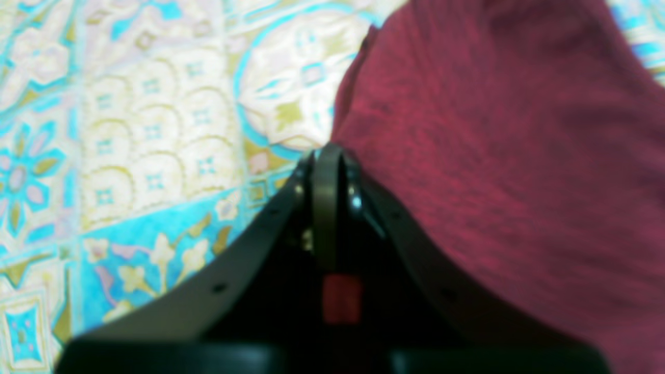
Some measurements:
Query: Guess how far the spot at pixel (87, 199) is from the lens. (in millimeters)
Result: approx. 152 mm
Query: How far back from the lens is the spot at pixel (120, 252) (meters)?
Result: approx. 0.143 m
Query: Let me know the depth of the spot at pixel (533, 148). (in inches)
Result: approx. 4.7 in
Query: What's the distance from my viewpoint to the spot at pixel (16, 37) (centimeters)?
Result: approx. 18.4 cm
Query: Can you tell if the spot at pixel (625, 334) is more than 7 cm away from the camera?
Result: yep
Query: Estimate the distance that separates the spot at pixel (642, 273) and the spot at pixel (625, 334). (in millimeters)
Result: approx. 23 mm
